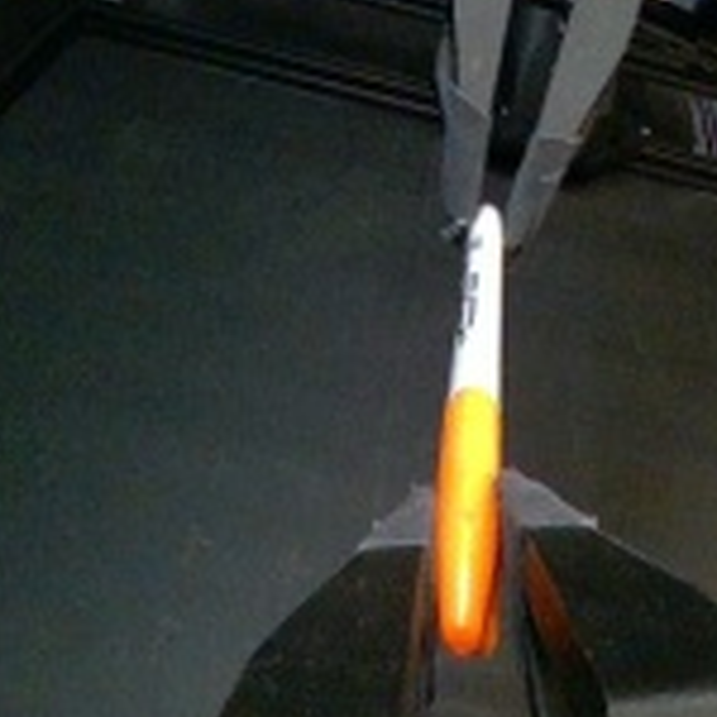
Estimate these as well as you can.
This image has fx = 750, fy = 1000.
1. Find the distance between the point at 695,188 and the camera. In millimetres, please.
It's 671 millimetres away.
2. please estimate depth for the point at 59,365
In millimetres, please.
The point at 59,365 sits about 469 millimetres away.
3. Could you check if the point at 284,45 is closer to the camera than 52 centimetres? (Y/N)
N
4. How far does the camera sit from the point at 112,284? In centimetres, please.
Looks like 51.9 centimetres.
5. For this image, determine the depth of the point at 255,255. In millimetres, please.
I'd estimate 550 millimetres.
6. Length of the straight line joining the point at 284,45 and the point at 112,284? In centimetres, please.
About 29.2 centimetres apart.
